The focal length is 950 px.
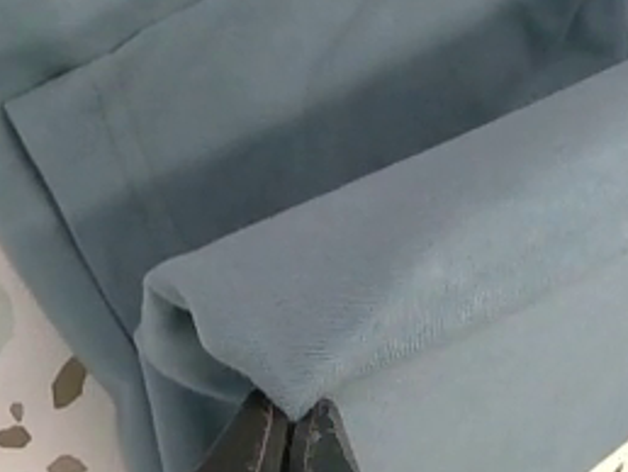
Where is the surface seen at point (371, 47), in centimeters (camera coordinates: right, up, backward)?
(1.6, 5.1, -25.8)

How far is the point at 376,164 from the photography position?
26.6 cm

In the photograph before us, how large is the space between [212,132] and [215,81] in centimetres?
1.2

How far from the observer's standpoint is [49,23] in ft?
0.693

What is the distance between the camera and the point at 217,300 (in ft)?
0.452

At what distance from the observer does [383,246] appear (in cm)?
14.8

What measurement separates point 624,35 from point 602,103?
0.480 ft

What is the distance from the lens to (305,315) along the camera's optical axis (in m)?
0.137

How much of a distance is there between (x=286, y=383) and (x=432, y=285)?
0.030 metres

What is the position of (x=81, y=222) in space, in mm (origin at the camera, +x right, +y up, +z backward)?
(-53, 3, -221)

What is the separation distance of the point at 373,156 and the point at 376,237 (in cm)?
11.9

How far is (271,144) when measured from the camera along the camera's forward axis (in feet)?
0.808

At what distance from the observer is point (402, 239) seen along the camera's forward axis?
5.86 inches

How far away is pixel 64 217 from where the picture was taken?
219 millimetres

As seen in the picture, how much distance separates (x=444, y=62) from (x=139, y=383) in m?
0.124

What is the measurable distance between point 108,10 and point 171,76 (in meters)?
0.021

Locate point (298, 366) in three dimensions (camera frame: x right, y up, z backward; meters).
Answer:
(-0.002, -0.018, -0.131)

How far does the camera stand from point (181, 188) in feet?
0.768
